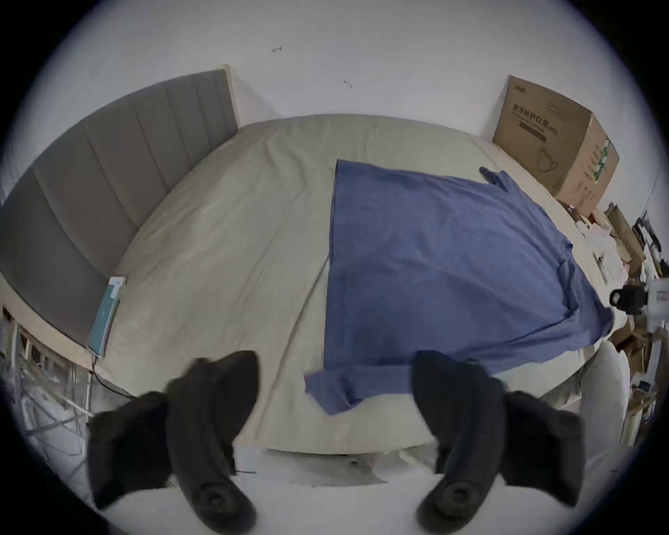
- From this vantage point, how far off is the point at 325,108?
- 79.6 cm
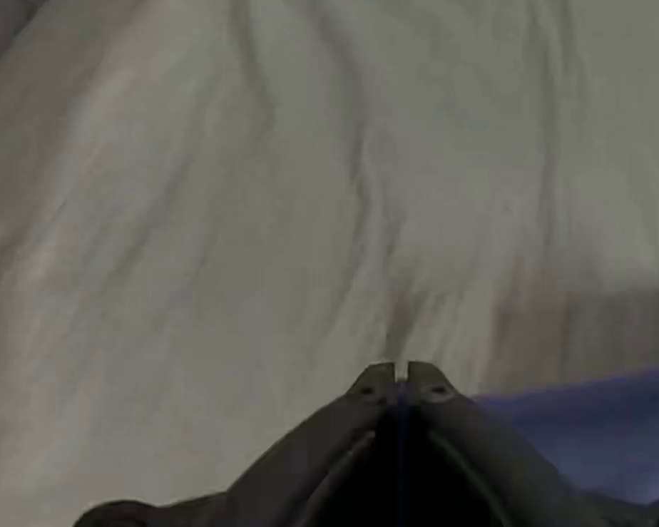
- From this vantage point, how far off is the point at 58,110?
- 27.9 cm
